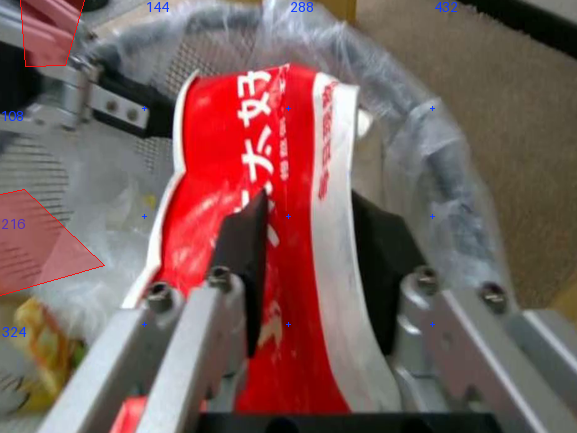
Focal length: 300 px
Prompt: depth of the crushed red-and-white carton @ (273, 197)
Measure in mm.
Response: 138 mm

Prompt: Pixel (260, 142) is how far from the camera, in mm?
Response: 144 mm

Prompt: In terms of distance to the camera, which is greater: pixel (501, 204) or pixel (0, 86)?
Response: pixel (501, 204)

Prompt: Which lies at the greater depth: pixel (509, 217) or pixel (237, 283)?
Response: pixel (509, 217)

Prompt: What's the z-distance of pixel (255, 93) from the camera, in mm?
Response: 147 mm

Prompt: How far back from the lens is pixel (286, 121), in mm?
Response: 138 mm

